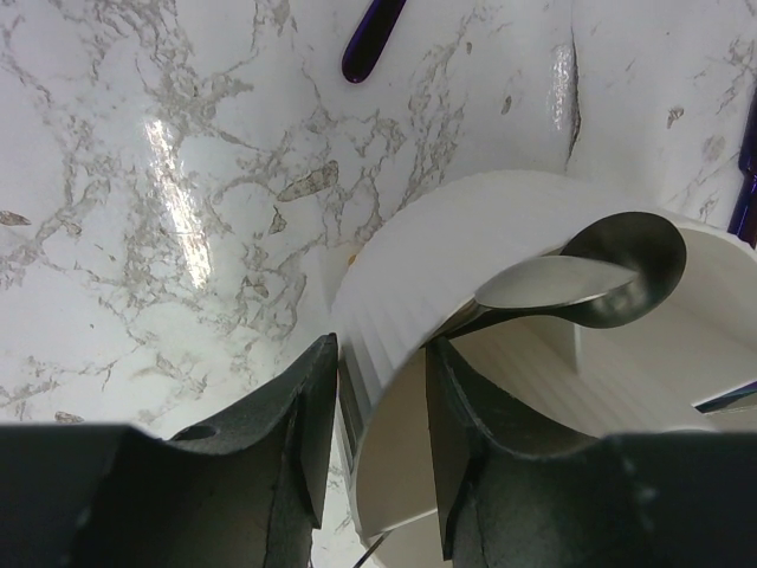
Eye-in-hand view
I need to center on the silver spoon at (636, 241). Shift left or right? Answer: Right.
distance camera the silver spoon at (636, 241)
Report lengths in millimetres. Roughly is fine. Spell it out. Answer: One hundred eleven millimetres.
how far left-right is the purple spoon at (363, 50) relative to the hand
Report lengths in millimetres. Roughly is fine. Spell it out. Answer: Left six millimetres.
